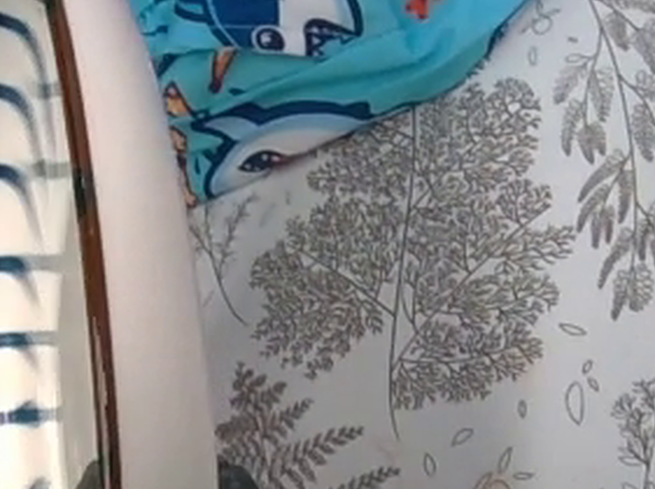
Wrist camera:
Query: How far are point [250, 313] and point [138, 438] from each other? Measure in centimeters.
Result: It comes to 23.0 centimeters.
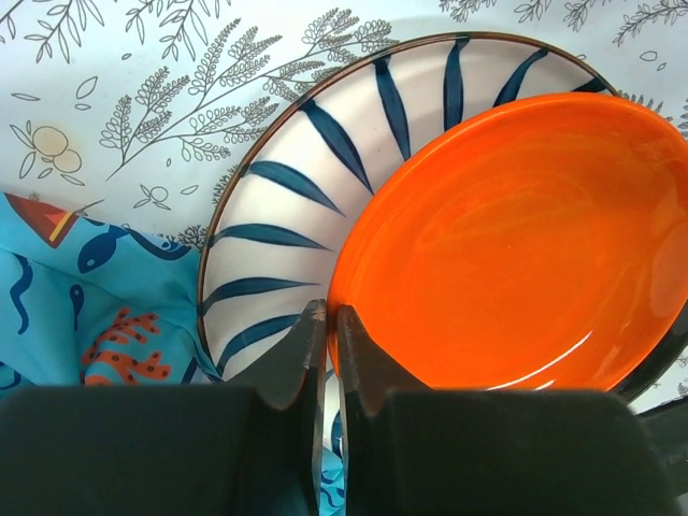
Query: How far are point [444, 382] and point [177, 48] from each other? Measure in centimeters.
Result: It comes to 16.4 centimeters.
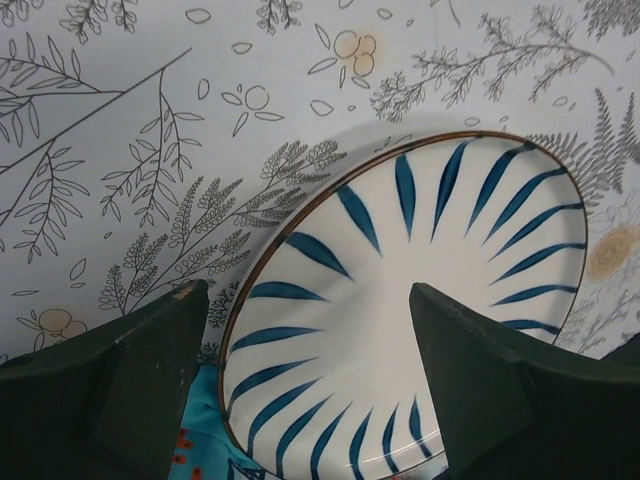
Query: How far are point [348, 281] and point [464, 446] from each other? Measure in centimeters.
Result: It comes to 8.5 centimeters.
